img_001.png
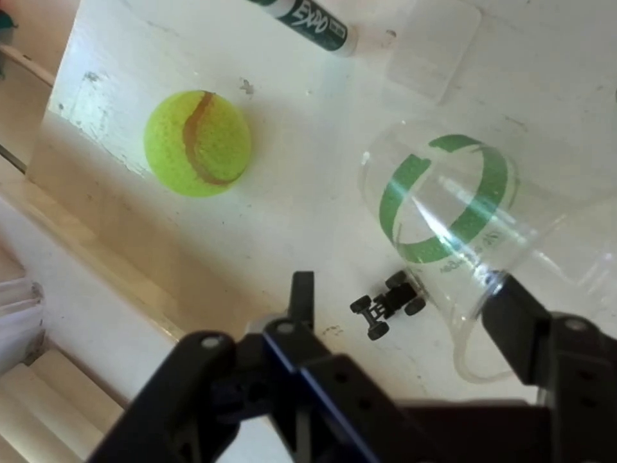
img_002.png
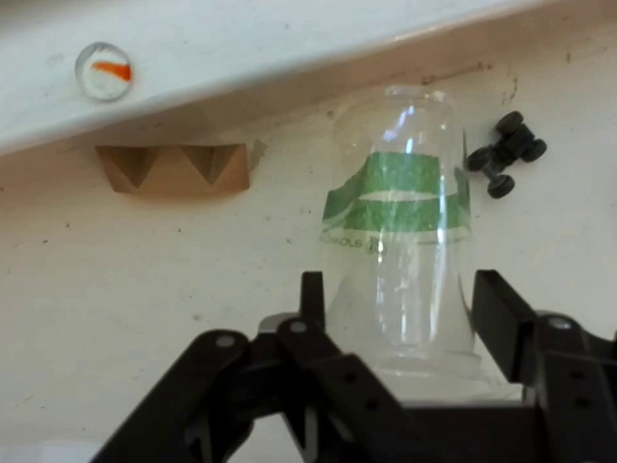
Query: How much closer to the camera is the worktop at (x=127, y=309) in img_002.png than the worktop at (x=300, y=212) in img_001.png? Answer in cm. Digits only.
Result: 6.3
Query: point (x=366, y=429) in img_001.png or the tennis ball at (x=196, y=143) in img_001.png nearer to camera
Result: point (x=366, y=429) in img_001.png
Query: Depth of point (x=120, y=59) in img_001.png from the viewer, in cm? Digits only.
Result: 34.3
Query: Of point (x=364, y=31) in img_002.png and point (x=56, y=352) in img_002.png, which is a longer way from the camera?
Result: point (x=56, y=352) in img_002.png
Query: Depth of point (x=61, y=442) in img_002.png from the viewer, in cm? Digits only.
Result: 24.4
